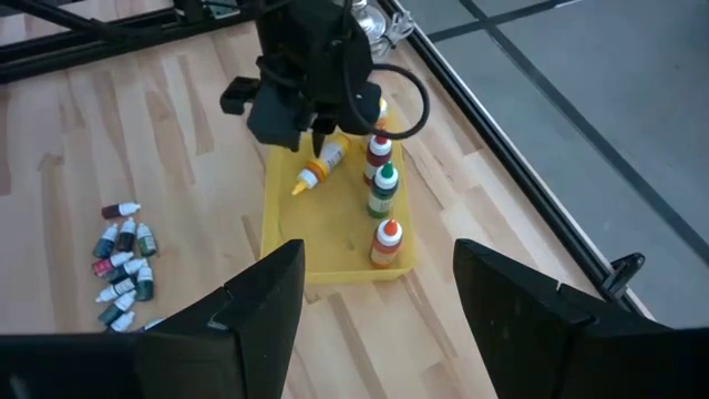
Horizontally, the yellow tray at (321, 239) is offset from the gripper to the left.
The gripper's remaining advance to be level with the yellow tray at (321, 239) is 35 centimetres.
